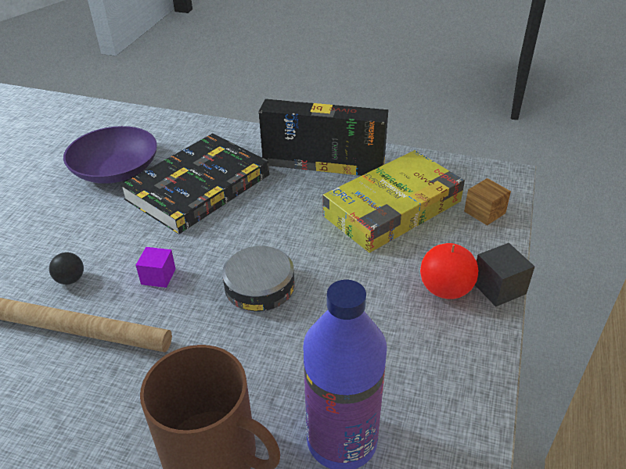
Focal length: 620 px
How far is the can at pixel (258,278) from where the picture was taken (centimetres)? Leave out the unit. 72.4
I'd like the distance from the camera to the ball at pixel (66,268). (in centimetres) Leave out the unit. 74.5
the depth at the mug at pixel (199,402) (centimetres)? Leave out the unit. 61.4
Pick the farther one: the cube at pixel (503,273) or pixel (540,207). pixel (540,207)
How far away from the viewer does pixel (90,104) sit (centimetres)? Leave out the unit. 111.1
Who's farther from the camera here, pixel (390,214) or pixel (334,380)? pixel (390,214)
In three-dimensional space, how far apart are the ball at pixel (66,268) and the cube at pixel (503,273) (centimetres)? Leave out the unit. 51.3
